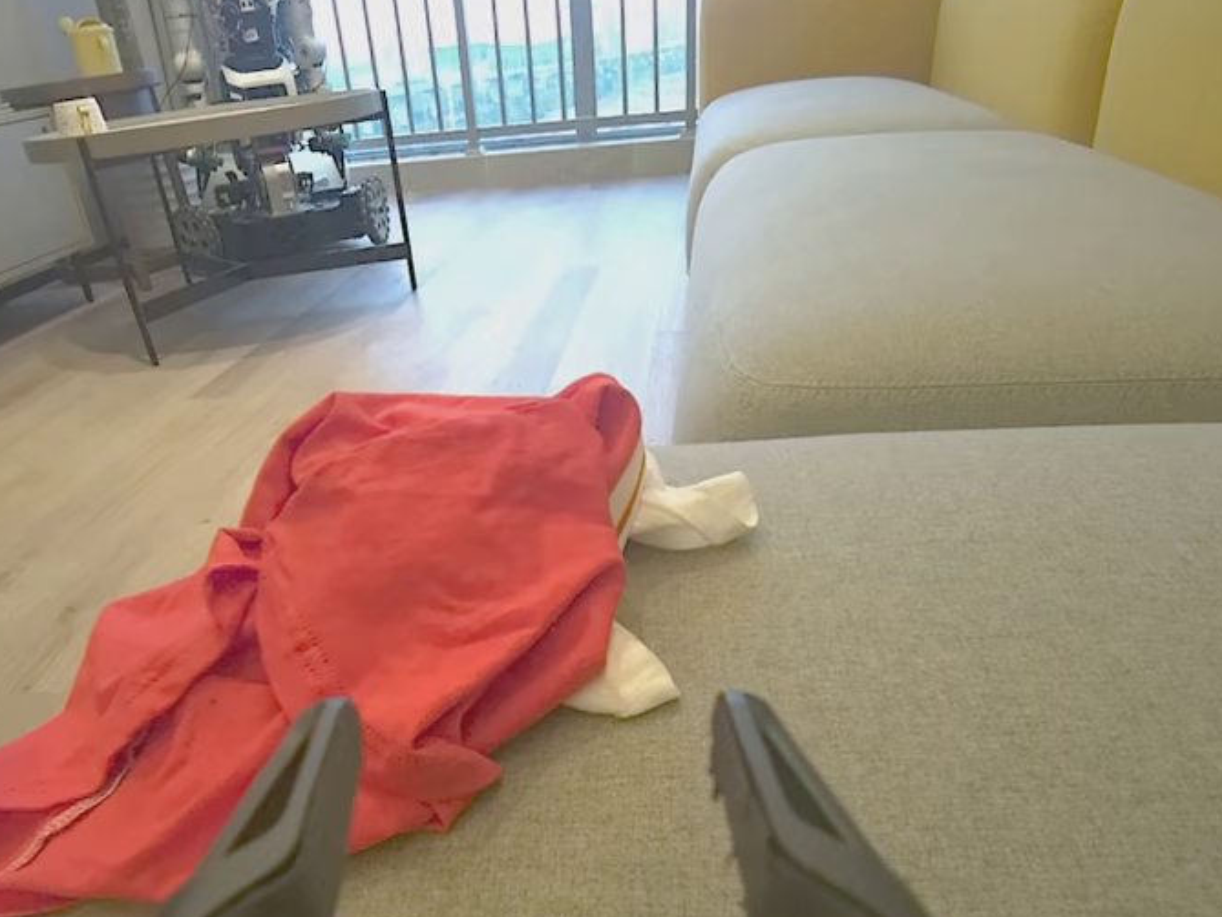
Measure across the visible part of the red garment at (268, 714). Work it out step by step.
Physical size ≈ 25.5 cm
Opposite edges: (50, 909), (628, 396)
Apparent size = √((628 − 50)² + (909 − 396)²) = 773 px
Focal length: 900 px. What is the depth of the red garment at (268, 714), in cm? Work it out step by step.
Depth = focal length × physical size / apparent size = 900 × 25.5 / 773 = 29.7 cm
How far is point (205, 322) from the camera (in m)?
2.12
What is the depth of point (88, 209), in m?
2.33
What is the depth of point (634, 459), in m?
0.34
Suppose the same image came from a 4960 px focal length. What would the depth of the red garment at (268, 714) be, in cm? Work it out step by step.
Depth = focal length × physical size / apparent size = 4960 × 25.5 / 773 = 163.6 cm
